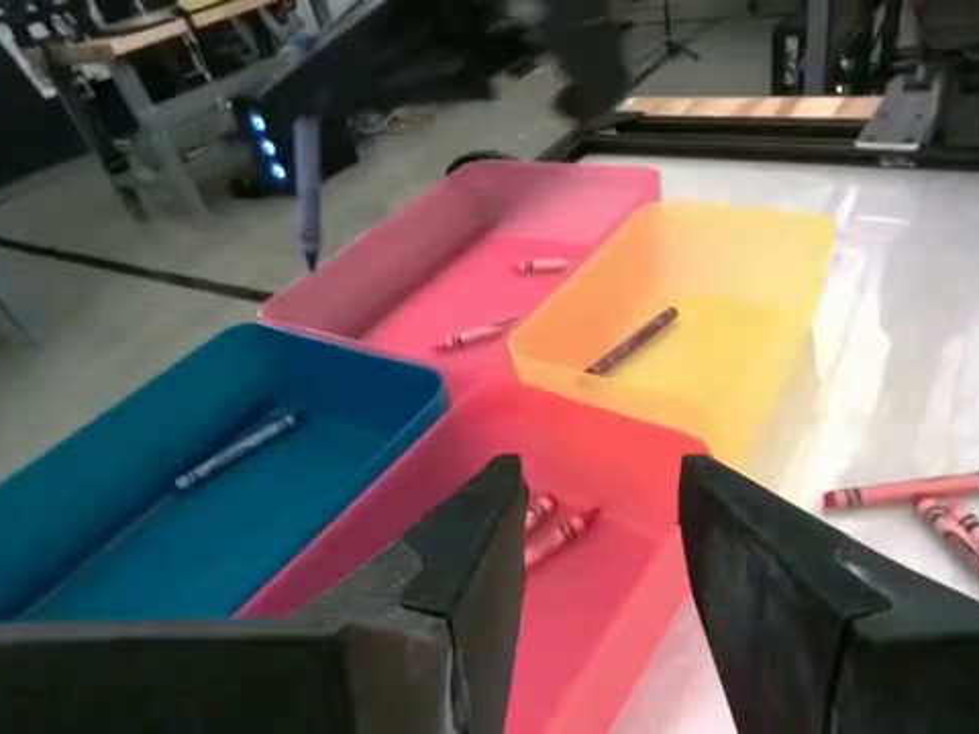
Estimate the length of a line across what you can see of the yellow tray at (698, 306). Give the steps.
Real span ≈ 14.9 cm
Edges: (586, 263), (806, 351)
Span in the image = √((806 − 586)² + (351 − 263)²) = 237 px
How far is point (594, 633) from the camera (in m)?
0.288
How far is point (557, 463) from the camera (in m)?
0.334
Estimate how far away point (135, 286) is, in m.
2.570
